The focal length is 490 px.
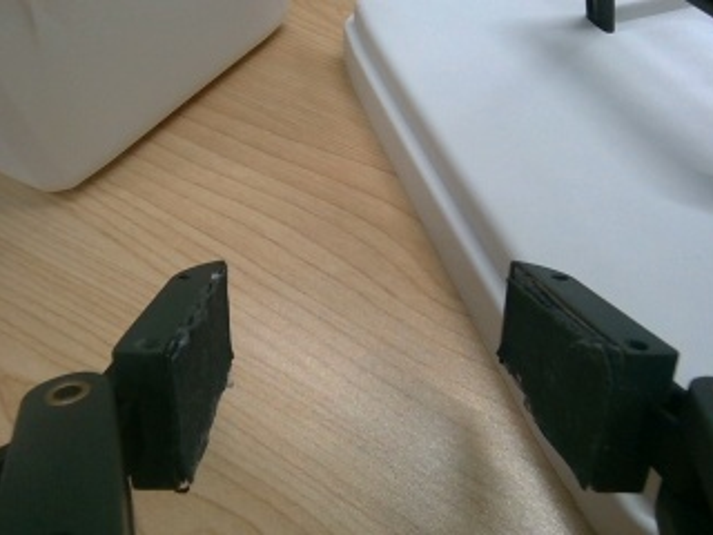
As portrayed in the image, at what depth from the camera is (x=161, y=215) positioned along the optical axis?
0.177 meters

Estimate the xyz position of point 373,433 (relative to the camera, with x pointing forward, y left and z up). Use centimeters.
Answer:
(12.9, -0.4, -4.4)

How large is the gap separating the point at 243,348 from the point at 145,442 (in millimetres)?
76

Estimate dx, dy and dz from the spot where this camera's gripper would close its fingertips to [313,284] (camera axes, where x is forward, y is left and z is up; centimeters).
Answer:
(4.4, 1.6, 0.1)

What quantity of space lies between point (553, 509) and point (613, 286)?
2.18 inches

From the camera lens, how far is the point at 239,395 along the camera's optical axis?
0.444 feet

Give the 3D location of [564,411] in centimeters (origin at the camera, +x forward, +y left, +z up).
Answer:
(7.9, -3.3, -2.3)

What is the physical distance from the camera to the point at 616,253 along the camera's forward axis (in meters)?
0.128

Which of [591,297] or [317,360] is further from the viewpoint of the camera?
[317,360]

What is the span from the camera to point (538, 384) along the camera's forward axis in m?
0.087

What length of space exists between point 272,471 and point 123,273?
8.7 cm

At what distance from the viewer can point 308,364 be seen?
0.141 meters

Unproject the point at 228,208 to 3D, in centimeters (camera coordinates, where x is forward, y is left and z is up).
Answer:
(17.8, 4.8, 2.2)

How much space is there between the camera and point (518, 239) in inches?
5.23

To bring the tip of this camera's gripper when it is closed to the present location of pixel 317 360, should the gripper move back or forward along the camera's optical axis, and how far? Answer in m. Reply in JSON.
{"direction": "forward", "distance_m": 0.029}

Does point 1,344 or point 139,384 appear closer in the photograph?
point 139,384

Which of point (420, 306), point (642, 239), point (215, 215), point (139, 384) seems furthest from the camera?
point (215, 215)

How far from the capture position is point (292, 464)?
0.124 m

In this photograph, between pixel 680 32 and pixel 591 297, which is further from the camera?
pixel 680 32

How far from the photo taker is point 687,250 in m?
0.127

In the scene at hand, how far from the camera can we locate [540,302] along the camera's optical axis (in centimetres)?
8.6

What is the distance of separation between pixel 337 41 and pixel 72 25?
0.424ft

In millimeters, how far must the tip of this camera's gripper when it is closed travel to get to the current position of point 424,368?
39

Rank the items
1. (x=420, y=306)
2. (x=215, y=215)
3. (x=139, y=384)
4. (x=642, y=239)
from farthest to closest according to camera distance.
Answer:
1. (x=215, y=215)
2. (x=420, y=306)
3. (x=642, y=239)
4. (x=139, y=384)

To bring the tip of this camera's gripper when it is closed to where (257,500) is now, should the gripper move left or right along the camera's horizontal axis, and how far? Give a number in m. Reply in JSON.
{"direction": "left", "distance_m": 0.026}

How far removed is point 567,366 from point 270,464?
8.0cm

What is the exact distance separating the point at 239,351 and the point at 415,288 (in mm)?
58
